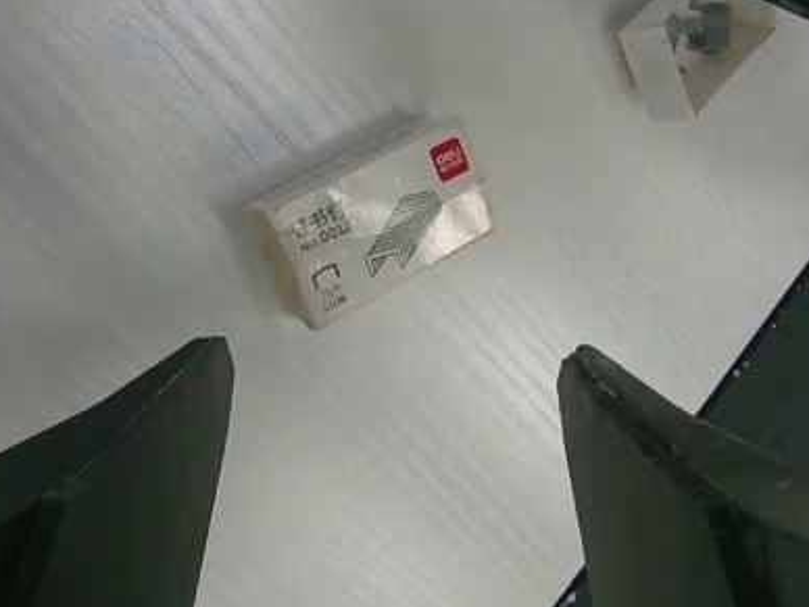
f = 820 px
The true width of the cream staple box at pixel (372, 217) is 0.03 m.
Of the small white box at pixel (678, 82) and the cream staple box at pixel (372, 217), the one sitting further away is the small white box.
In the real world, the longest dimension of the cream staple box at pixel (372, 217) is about 0.05 m.
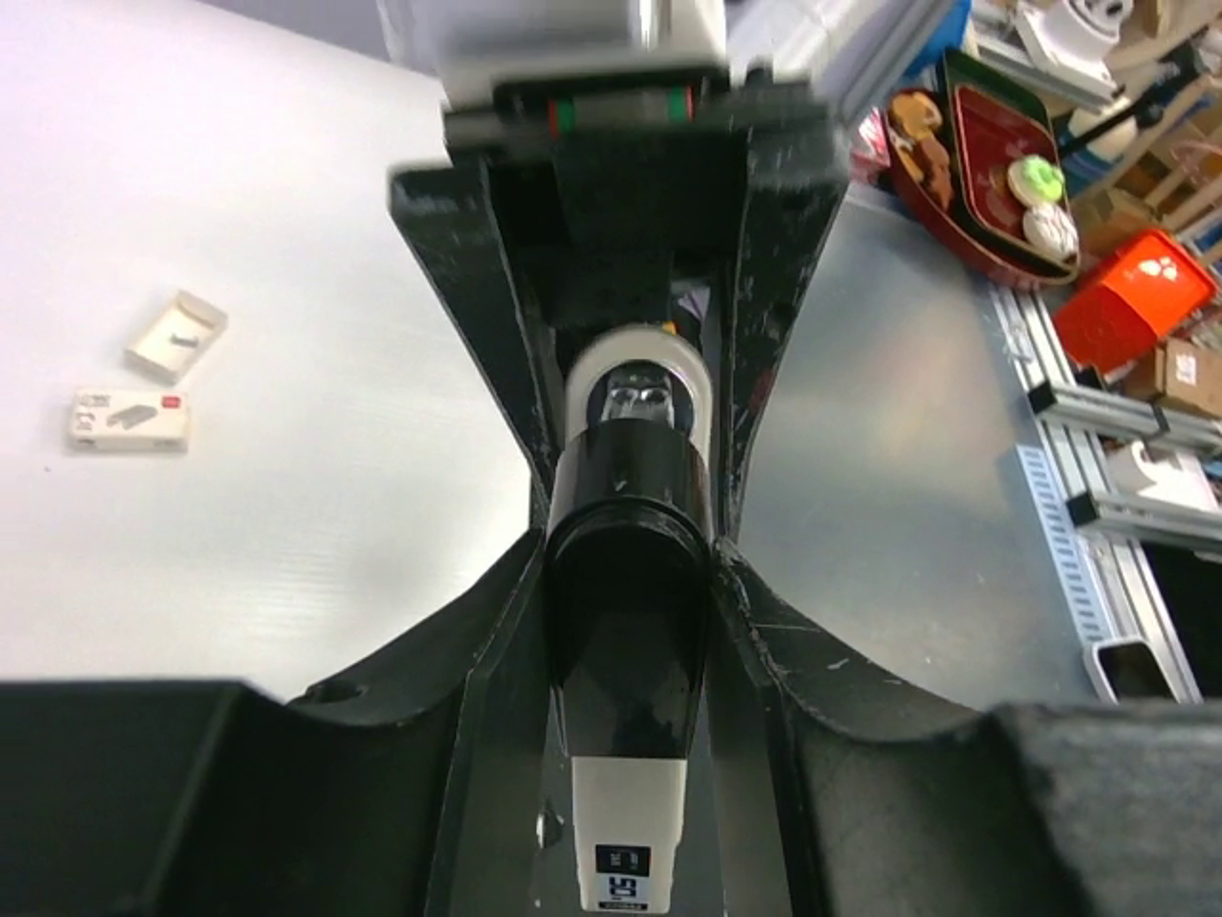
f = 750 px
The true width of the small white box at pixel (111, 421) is 0.03 m.
